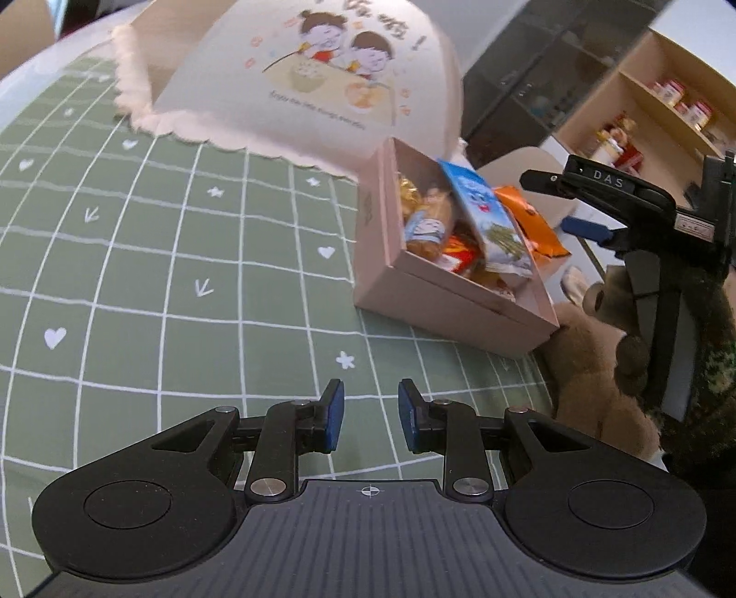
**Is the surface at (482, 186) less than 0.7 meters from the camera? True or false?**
True

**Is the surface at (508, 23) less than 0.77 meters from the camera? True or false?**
False

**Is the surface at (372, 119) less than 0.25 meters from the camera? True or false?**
False

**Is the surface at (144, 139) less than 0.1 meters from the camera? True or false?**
False

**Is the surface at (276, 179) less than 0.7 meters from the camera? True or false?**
True

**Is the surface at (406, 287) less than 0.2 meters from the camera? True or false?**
False

